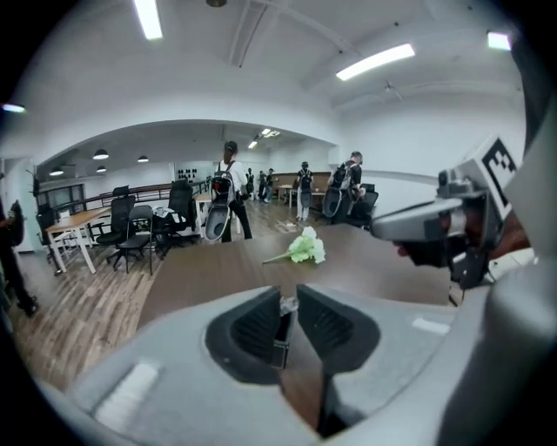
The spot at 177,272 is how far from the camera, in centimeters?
44.0
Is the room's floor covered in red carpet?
No, the floor has a wood-plank look.
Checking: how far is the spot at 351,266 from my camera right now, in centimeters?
54.1
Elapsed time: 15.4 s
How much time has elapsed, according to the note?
15.4 seconds
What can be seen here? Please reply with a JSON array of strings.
["gripper jaws", "pale green flower with a stem", "brown table", "second handheld device with a black-and-white marker", "office chairs", "wooden desk", "people wearing backpack-like gear", "ceiling lights", "wood-look floor"]
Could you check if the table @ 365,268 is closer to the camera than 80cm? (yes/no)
Yes
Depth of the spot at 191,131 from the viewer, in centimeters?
389.0
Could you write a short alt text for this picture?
A fisheye view past gripper jaws shows a pale green artificial-looking flower on a brown table, with people wearing backpack-like gear in a bright room behind it.
